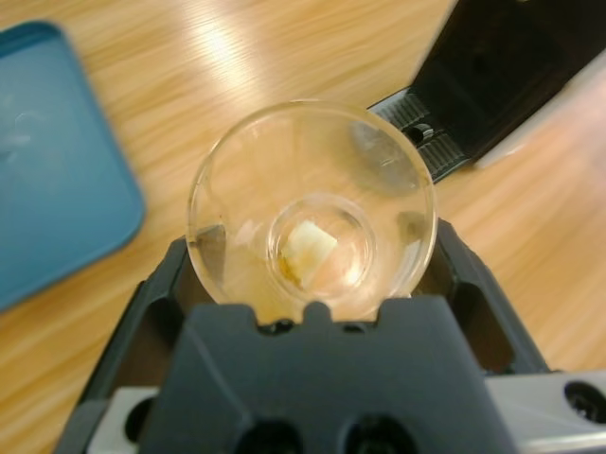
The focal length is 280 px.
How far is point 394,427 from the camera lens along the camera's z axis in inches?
1.60

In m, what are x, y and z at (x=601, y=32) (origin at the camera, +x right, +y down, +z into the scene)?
(0.143, -0.104, 0.127)

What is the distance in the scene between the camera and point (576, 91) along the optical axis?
16.3 cm

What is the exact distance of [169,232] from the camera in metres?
0.217

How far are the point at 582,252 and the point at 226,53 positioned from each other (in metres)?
0.381

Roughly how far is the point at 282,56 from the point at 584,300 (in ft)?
1.168

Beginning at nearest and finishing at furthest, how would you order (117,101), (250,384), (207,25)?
(250,384), (117,101), (207,25)

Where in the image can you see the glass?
(312, 213)

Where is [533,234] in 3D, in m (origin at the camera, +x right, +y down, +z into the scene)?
(0.202, -0.010, 0.252)

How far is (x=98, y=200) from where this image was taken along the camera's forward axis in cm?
21.4

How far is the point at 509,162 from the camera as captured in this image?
0.270 m

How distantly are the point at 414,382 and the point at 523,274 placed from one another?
0.846 feet

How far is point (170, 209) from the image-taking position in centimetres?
22.1

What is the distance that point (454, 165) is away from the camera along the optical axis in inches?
9.16

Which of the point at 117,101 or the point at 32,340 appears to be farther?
the point at 117,101

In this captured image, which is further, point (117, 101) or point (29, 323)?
point (117, 101)

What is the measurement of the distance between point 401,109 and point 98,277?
27.1 cm

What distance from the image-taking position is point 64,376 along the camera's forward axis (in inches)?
7.24
